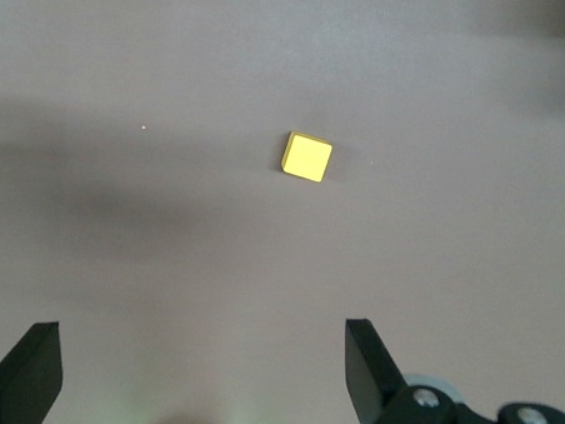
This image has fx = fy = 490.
What does the yellow block near 305,158 measure across?
[1] 3.3cm
[2] 1.3cm
[3] 5.3cm
[4] 2.1cm
Answer:
3
Estimate the camera's range to the yellow block near 305,158.
[1] 97.5cm
[2] 37.9cm
[3] 60.8cm
[4] 156.5cm
Answer:
3
